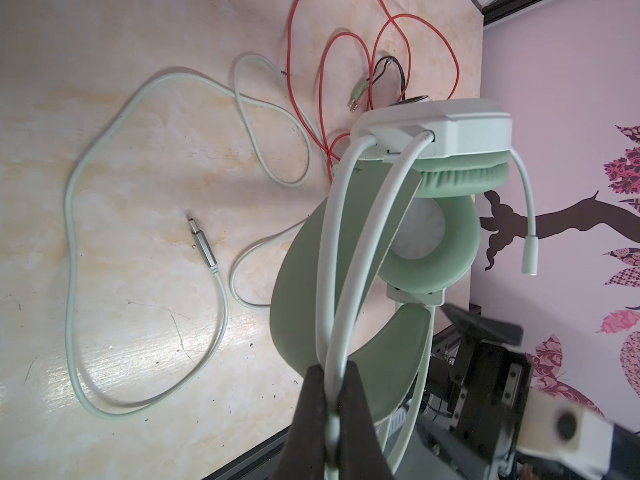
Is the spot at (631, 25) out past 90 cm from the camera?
No.
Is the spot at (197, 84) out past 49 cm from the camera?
No.
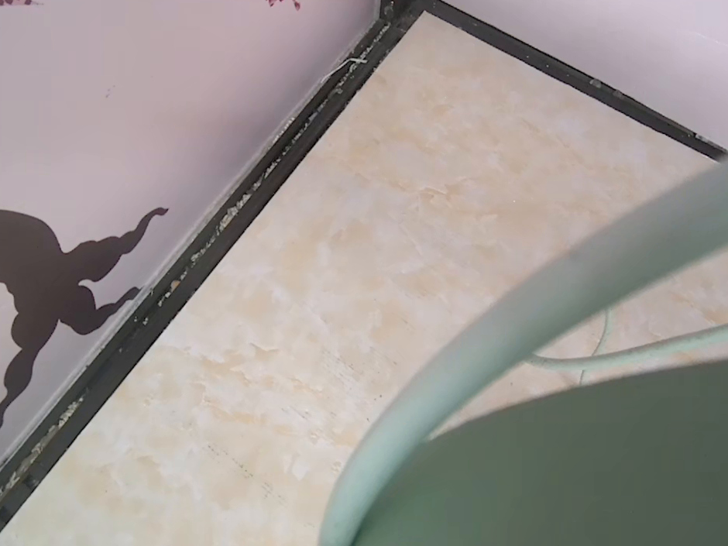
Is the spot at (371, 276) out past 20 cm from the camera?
Yes.
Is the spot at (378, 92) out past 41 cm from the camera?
Yes.
